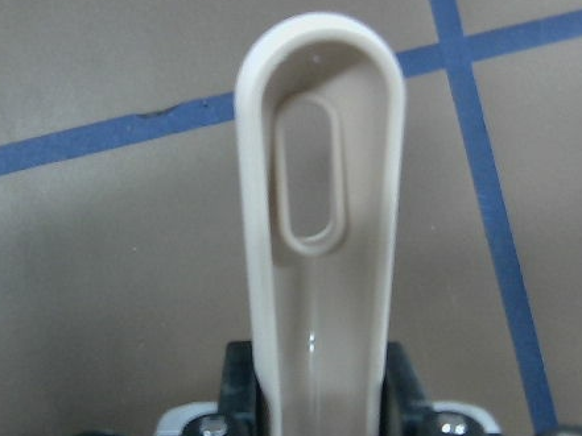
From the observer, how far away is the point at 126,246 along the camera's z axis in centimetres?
21.6

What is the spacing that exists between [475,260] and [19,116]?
0.562 feet

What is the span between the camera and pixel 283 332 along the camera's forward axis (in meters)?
0.152

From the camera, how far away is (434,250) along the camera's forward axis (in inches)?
8.98

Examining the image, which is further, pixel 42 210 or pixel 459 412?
pixel 42 210

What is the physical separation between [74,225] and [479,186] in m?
0.147

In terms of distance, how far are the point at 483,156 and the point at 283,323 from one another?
0.117 m

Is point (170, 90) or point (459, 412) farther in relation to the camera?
point (170, 90)

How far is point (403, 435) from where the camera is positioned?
12.4 cm

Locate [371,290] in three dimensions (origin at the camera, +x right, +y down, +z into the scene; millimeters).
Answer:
(19, 17, 144)

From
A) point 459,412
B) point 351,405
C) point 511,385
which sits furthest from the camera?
point 511,385

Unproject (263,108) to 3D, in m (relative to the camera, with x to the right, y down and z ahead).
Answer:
(-0.006, -0.023, 0.129)

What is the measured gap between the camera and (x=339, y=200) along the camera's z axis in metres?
0.145

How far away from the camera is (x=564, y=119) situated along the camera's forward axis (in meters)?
0.232

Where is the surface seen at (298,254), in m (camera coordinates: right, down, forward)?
(0.002, 0.009, 0.148)

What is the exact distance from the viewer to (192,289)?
8.63 inches

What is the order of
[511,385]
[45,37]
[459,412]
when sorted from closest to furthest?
1. [459,412]
2. [45,37]
3. [511,385]

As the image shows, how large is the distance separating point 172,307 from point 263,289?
92mm

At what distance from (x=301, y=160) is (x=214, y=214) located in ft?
0.120

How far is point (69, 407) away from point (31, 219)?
68 mm

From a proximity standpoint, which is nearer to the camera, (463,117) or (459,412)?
(459,412)

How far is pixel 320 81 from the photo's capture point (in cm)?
13.9

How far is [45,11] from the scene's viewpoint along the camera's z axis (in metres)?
0.211
